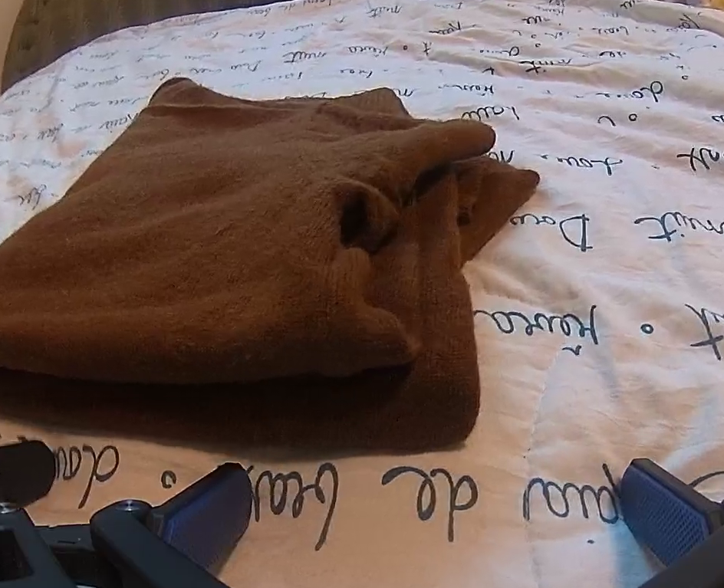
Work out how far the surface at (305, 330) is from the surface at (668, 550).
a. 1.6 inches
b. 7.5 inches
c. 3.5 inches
c
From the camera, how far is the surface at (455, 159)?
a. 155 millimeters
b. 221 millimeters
b
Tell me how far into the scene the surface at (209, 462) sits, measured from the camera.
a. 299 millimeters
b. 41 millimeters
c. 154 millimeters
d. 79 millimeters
c
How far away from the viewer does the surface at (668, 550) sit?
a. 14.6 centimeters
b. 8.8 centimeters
b
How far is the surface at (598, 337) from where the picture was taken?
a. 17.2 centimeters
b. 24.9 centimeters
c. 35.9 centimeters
a
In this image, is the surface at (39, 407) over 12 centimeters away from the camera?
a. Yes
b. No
a
